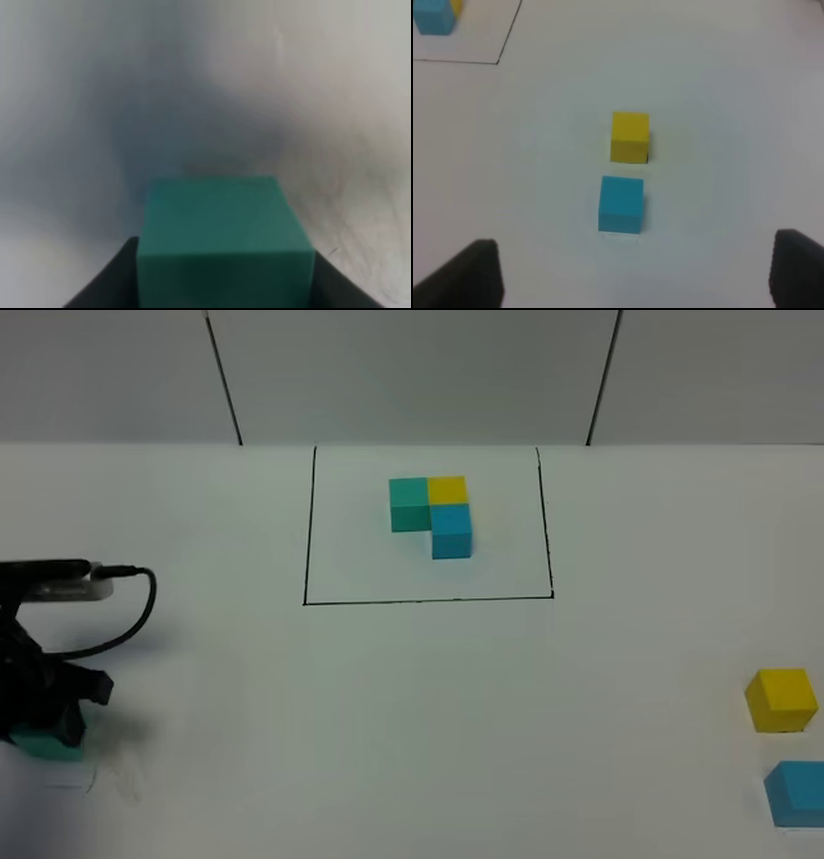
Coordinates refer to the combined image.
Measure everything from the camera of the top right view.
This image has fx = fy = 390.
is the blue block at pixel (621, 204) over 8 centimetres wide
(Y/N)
N
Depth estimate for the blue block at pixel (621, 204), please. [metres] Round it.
approx. 0.37 metres
